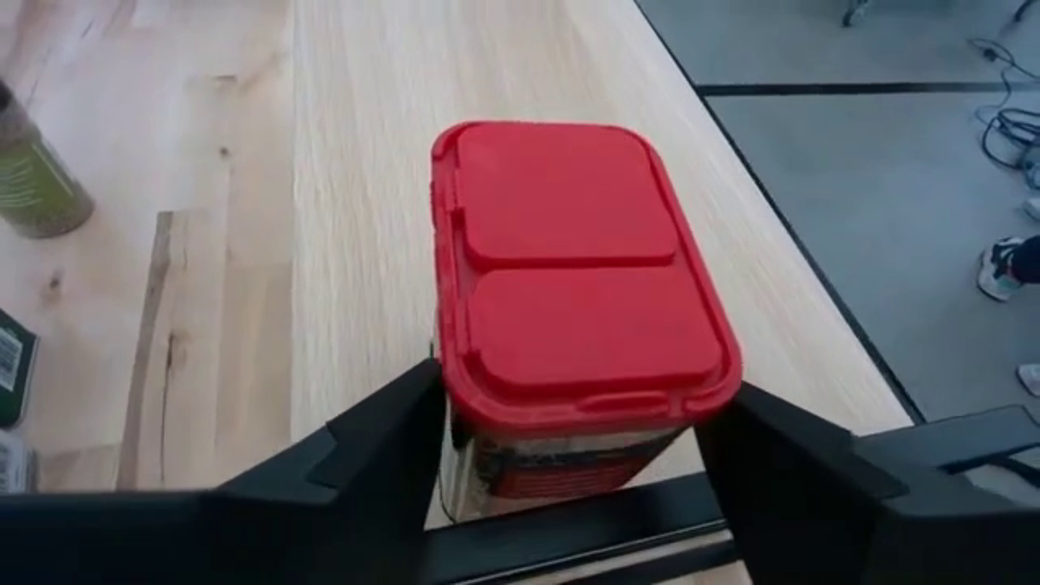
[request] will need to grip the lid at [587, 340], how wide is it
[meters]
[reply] Approximately 0.043 m.
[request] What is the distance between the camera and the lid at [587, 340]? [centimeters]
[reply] It's 7.6 cm away.
